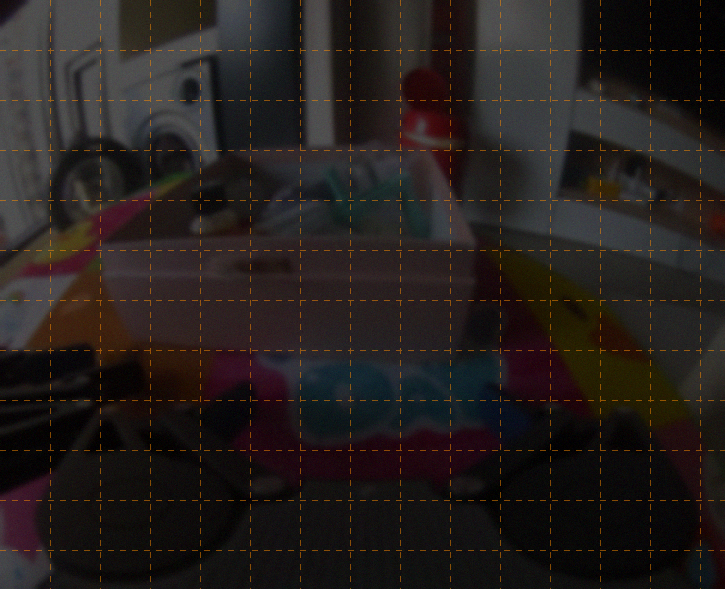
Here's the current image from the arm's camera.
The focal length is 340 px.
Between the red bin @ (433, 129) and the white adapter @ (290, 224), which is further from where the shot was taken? The red bin
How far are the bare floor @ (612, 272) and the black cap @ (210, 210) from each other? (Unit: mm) 1653 millimetres
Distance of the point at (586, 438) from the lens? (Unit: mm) 72 millimetres
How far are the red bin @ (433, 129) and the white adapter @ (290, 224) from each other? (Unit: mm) 950 millimetres
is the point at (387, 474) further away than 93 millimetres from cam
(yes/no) Yes
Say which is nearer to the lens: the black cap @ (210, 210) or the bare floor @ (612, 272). The black cap
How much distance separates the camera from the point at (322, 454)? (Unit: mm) 131 millimetres
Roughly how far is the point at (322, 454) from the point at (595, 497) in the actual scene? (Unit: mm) 109 millimetres
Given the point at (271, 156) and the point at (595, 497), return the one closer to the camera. The point at (595, 497)
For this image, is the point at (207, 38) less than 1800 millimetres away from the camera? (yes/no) Yes
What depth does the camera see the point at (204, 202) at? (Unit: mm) 166 millimetres
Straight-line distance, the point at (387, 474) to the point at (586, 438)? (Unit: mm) 79 millimetres
